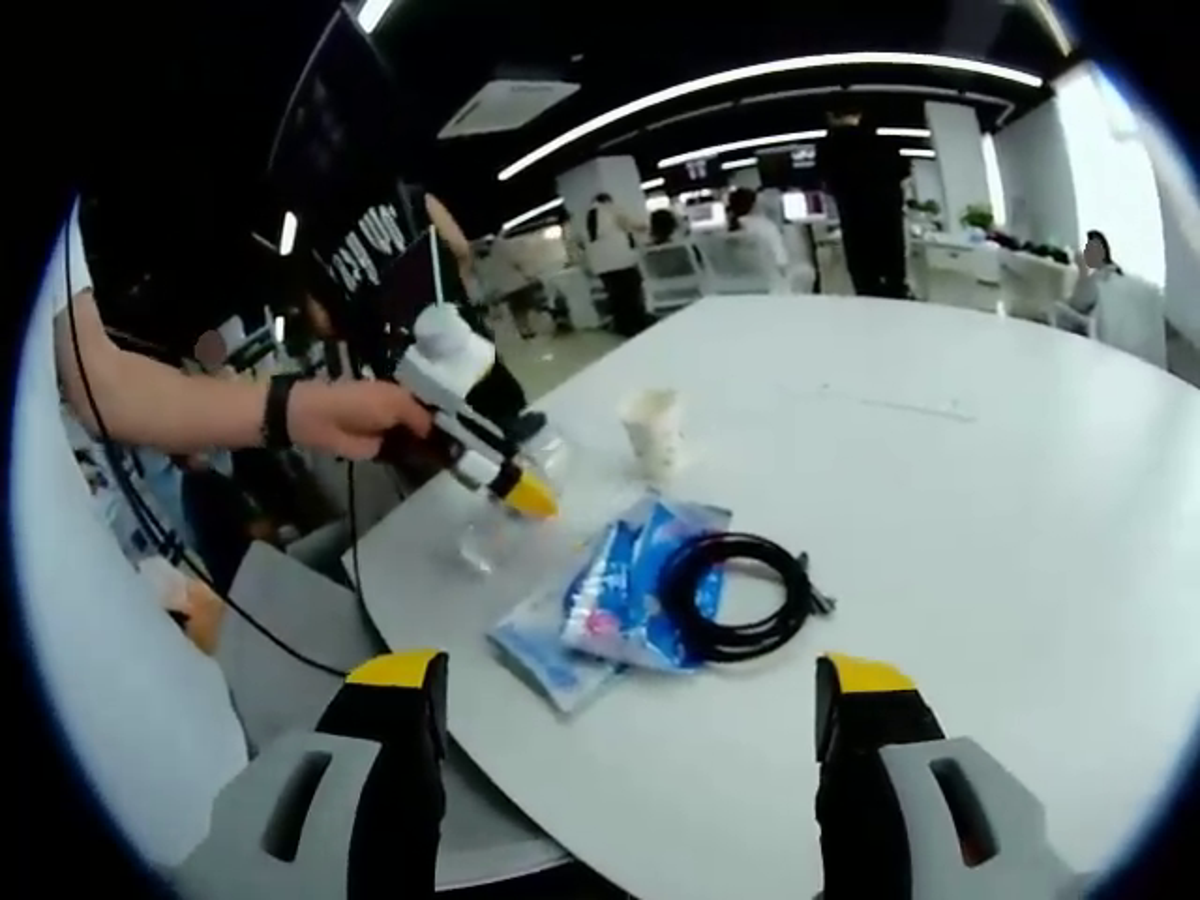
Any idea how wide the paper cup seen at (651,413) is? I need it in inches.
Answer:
2.2 inches
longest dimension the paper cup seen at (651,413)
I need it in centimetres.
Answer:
10.1 centimetres
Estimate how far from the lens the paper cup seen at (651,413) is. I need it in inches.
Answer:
16.9 inches
